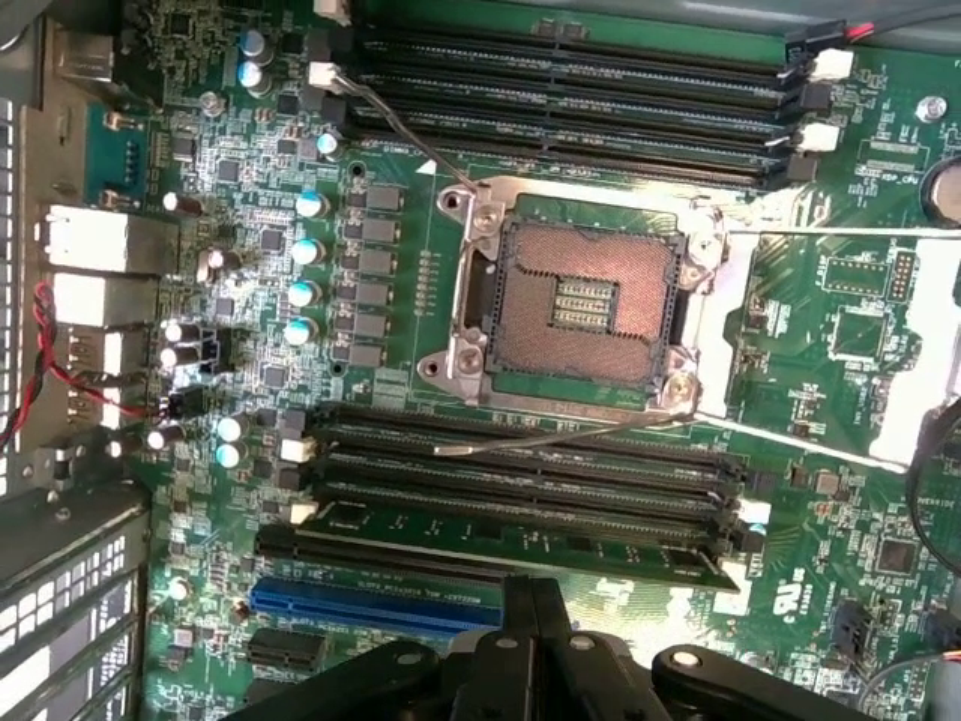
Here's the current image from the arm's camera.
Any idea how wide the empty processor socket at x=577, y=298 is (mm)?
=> 58 millimetres.
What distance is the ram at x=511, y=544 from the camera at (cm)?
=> 19 centimetres.
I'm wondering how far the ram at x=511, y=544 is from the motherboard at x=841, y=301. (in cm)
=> 14 centimetres.
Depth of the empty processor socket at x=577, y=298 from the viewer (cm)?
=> 20 centimetres.
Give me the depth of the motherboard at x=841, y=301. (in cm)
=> 19 centimetres.
